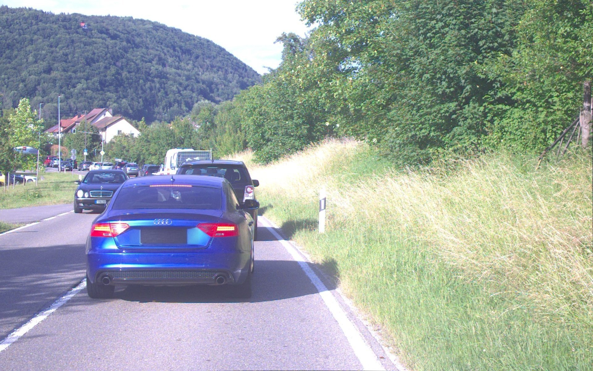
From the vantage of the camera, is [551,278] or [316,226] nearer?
[551,278]

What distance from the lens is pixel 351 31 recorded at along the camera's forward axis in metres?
35.0

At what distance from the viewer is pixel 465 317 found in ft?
29.9

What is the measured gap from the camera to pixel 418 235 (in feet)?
59.1

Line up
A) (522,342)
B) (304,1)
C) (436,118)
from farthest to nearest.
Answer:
(304,1)
(436,118)
(522,342)

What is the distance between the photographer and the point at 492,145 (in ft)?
92.0

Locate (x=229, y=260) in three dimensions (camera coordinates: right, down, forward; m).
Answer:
(-0.68, 0.81, 10.90)

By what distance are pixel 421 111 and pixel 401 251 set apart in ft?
54.6

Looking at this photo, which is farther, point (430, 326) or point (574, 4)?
point (574, 4)

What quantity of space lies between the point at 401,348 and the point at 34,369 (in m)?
2.93

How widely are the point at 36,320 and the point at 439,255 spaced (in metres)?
4.91

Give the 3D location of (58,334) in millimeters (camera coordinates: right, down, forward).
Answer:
(-2116, 1359, 9505)

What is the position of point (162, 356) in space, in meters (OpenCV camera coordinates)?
(-1.04, 1.37, 8.37)

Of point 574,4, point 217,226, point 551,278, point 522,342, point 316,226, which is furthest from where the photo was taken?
point 316,226

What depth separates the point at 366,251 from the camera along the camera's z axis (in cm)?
1570

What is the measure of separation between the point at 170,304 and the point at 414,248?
4710 millimetres

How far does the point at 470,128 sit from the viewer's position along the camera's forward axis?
2894 cm

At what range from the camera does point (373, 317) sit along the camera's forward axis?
10.6 m

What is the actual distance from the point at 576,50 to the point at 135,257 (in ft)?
28.6

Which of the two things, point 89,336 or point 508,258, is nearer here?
point 89,336

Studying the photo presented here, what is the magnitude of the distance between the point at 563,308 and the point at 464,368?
162cm

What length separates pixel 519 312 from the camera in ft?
30.0

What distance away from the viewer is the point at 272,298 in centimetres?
1211
